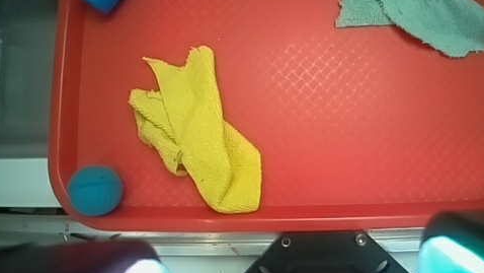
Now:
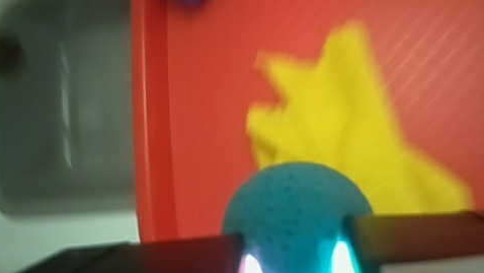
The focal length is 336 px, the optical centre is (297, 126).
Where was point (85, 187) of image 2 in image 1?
[8, 137]
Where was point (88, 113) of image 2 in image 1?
[16, 82]
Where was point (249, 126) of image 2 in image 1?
[129, 102]
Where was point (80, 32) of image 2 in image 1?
[17, 21]
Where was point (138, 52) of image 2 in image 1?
[59, 43]
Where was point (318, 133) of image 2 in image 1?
[173, 111]
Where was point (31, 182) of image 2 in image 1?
out of view
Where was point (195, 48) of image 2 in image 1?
[102, 45]
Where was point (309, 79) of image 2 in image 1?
[175, 76]
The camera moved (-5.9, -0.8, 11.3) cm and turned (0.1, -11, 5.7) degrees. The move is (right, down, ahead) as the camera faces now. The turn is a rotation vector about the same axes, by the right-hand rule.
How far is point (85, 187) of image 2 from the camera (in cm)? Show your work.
Match in image 1: (8, 137)
Lens distortion: too large to triangulate
Depth by eye ≈ 23.7 cm
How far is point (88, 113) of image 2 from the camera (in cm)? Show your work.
Match in image 1: (16, 82)
Lens distortion: too large to triangulate
Depth by eye ≈ 24.0 cm
